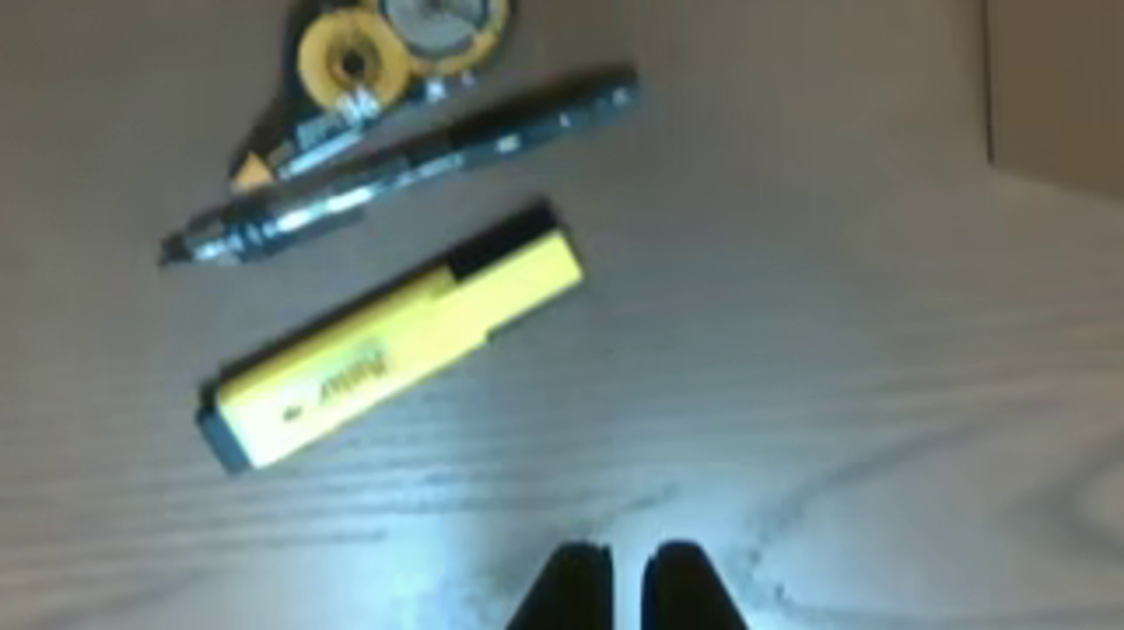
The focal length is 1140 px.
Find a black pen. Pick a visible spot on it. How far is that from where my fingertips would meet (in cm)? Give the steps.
Where the fingertips would meet: at (609, 598), depth ≈ 9.5 cm
Black pen: at (257, 225), depth ≈ 31.6 cm
Forward = object depth − fingertip depth = 31.6 − 9.5 = 22.1 cm
Right of the fingertips ≈ -10.0 cm
Down from the fingertips ≈ -2.6 cm
Straight-line distance = √(forward² + right² + down²) = √(22.1² + (-10.0)² + (-2.6)²) = 24.4 cm
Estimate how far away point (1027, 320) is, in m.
0.372
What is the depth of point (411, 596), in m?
0.349
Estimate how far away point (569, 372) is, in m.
0.347
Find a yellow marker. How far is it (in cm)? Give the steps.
Position in the image: (327, 372)
Edge pixels: (212, 440), (566, 241)
Span in the image = √((566 − 212)² + (440 − 241)²) = 406 px
Real span ≈ 11.4 cm
Depth = focal length × real span ÷ span in the image = 1140 × 11.4 ÷ 406 = 32.0 cm
